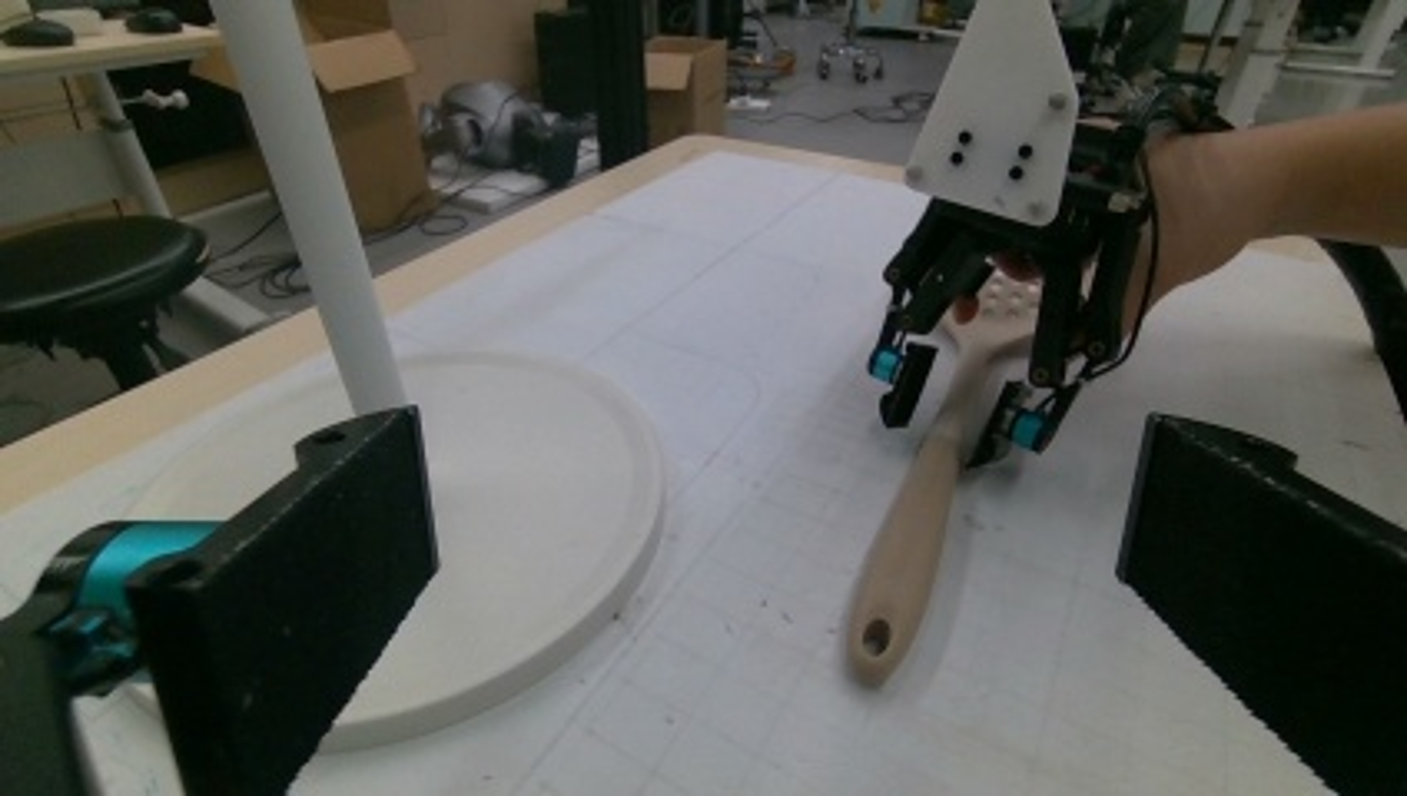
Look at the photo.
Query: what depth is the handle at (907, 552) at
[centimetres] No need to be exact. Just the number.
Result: 26
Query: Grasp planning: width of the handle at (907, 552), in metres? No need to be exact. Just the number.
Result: 0.02
